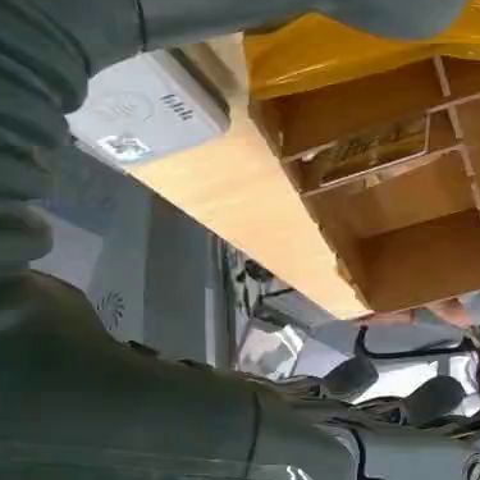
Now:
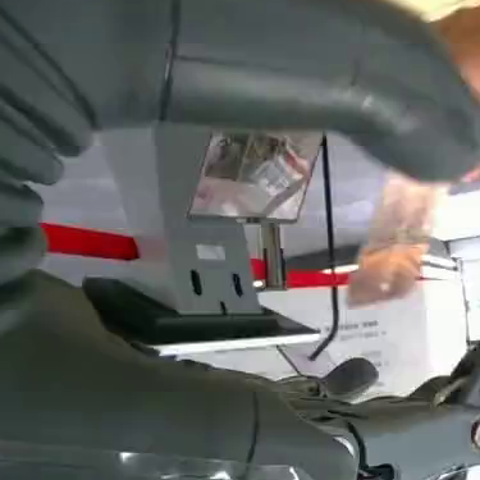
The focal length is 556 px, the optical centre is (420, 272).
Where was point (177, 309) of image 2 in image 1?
out of view
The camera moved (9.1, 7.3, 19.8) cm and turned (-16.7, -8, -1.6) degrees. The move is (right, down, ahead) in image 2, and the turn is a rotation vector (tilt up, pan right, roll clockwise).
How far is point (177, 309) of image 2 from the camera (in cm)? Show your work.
In image 1: out of view, so can't triangulate
Depth by eye ≈ 92.1 cm
